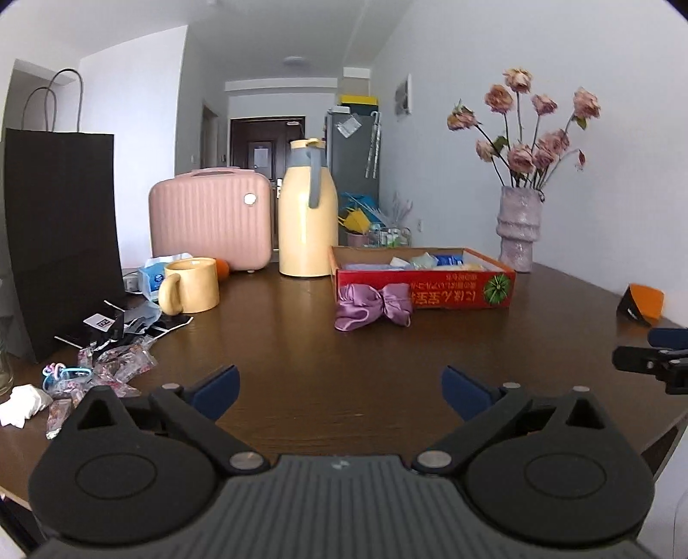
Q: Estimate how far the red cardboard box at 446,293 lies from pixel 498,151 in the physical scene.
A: around 46.3 cm
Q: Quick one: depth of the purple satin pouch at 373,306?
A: around 44.2 cm
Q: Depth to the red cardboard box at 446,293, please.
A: around 51.5 cm
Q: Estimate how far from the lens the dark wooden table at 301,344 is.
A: around 40.7 cm
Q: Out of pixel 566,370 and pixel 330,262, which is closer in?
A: pixel 566,370
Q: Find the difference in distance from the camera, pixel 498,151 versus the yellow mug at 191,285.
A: around 21.9 cm
